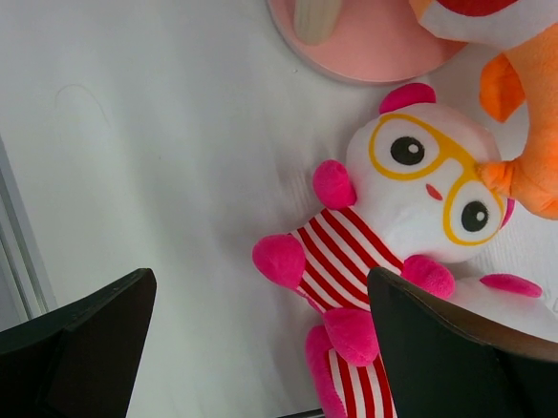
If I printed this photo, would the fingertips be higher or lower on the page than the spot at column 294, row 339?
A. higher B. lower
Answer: A
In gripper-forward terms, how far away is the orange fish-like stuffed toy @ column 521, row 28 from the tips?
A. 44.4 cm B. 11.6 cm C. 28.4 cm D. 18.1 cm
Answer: B
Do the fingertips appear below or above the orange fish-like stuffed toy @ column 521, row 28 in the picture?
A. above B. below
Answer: B
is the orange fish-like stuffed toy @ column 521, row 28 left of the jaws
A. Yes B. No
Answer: B
